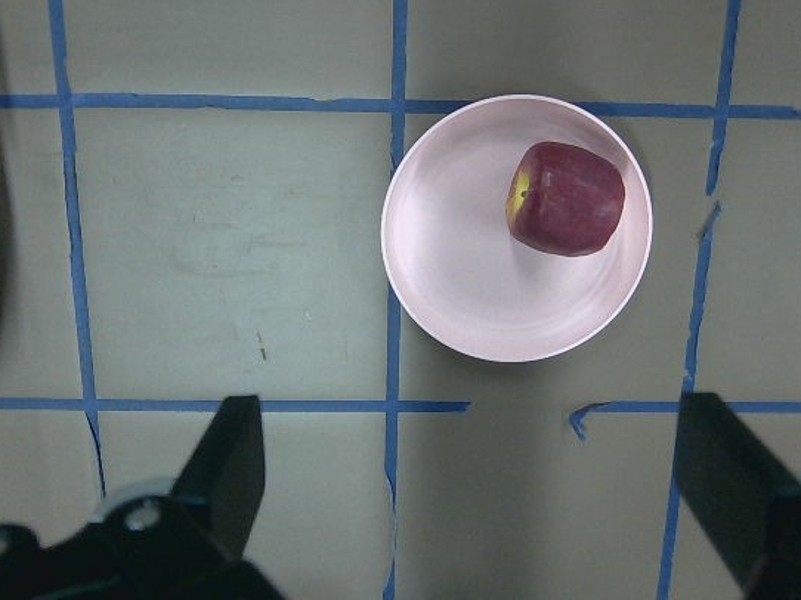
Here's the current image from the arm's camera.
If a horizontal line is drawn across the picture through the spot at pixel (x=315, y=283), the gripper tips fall below it.
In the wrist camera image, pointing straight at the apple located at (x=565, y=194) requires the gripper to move up.
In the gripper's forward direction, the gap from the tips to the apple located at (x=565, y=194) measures 29 cm.
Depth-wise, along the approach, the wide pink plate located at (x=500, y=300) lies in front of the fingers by 36 cm.
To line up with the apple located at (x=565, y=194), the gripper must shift right.
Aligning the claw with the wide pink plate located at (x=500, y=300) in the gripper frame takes 4 cm right and 8 cm down.
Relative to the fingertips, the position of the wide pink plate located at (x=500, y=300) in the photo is higher.
